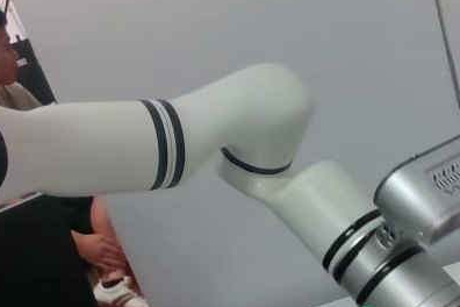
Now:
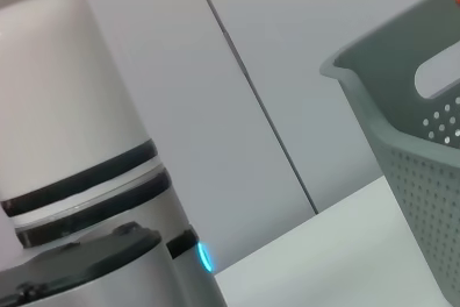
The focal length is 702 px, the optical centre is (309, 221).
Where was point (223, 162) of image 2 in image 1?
hidden
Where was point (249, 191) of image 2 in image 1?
hidden
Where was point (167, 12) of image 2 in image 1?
[403, 33]
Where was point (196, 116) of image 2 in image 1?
[403, 134]
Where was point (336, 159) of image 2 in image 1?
out of view
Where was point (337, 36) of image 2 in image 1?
out of view
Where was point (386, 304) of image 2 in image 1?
out of view
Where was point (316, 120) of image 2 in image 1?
out of view
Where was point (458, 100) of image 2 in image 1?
out of view
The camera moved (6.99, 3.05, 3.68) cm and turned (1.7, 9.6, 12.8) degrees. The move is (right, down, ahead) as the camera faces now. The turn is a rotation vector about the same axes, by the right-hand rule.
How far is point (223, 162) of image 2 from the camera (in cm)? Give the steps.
In image 1: hidden, so can't triangulate
Depth by eye ≈ 74.7 cm
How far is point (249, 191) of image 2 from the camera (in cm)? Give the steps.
In image 1: hidden, so can't triangulate
Depth by eye ≈ 76.5 cm
